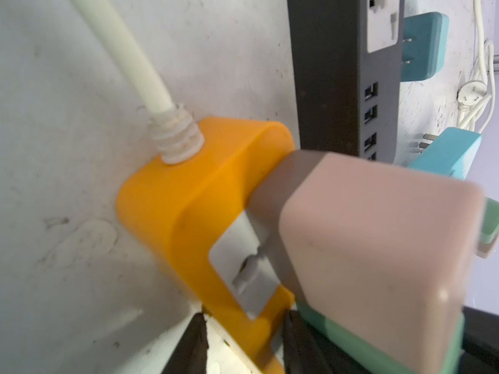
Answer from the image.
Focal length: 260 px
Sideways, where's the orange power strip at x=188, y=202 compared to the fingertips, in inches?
Left: 0.5 in.

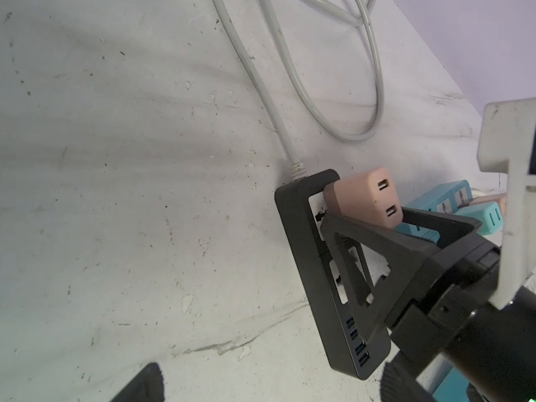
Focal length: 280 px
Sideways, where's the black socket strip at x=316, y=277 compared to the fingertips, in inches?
Right: 1.3 in.

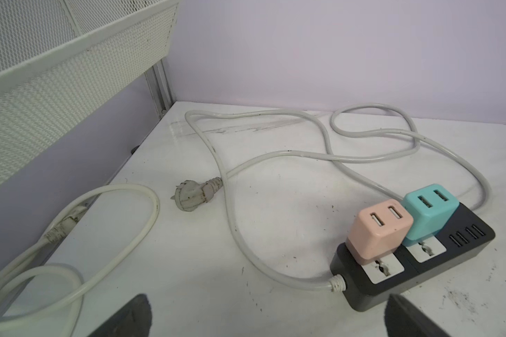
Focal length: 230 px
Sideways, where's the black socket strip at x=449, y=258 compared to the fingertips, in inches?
Right: 6.4 in.

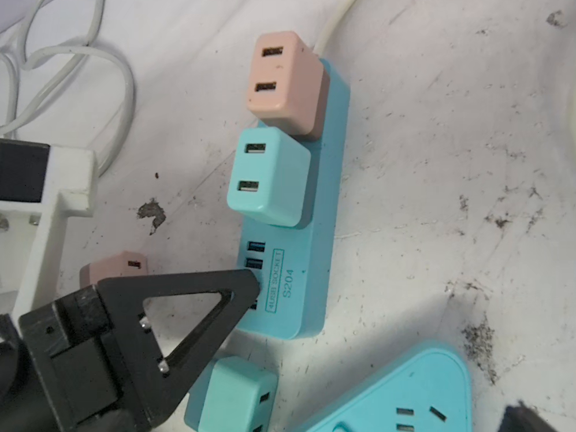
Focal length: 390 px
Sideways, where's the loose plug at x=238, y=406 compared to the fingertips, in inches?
Left: 1.6 in.

